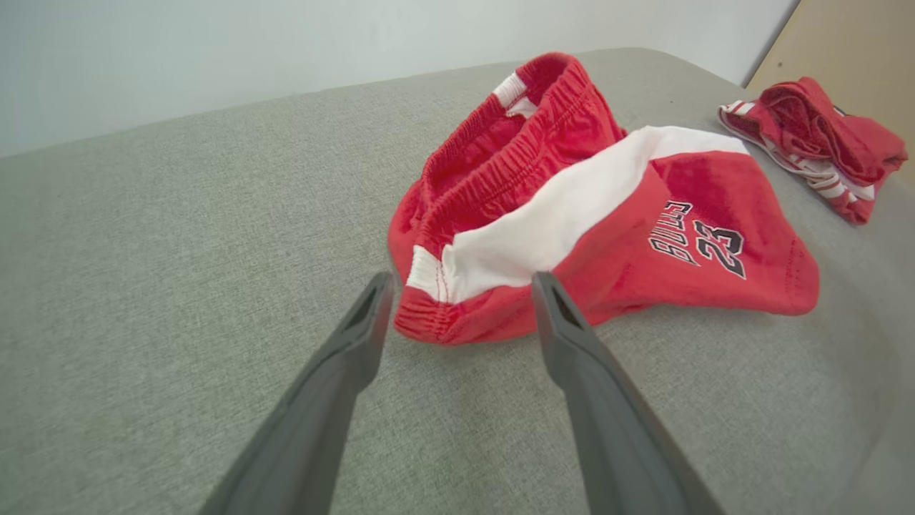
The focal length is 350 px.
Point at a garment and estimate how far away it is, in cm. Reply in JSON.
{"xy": [640, 212], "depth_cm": 14.1}
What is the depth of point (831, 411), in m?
0.168
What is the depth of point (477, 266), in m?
0.128
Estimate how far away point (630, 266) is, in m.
0.166
